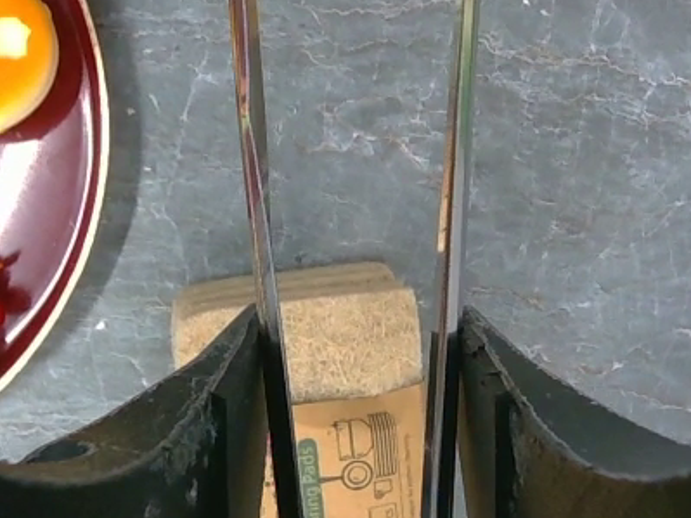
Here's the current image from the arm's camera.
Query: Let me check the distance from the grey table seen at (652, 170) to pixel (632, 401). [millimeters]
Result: around 121 millimeters
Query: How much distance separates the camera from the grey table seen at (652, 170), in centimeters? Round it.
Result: around 34 centimeters
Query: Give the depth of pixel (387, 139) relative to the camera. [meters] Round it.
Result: around 0.32 meters
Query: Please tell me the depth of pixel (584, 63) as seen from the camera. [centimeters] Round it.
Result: around 33 centimeters
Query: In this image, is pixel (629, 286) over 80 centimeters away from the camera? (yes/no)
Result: no
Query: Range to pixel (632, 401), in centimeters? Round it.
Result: around 35 centimeters
